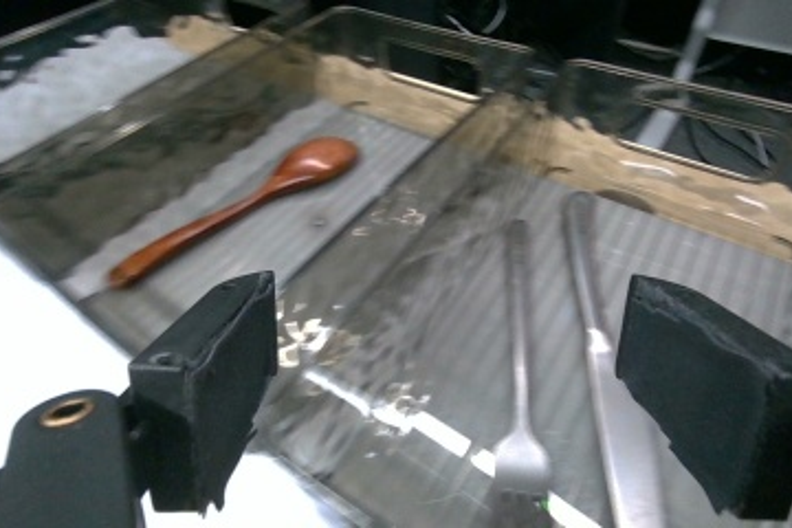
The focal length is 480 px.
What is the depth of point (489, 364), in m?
0.231
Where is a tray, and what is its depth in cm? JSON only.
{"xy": [166, 159], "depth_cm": 30.7}
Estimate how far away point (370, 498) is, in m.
0.197
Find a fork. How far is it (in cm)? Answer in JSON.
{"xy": [522, 458], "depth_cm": 20.1}
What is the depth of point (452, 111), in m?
0.342
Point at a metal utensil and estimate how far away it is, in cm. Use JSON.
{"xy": [625, 427], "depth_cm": 20.5}
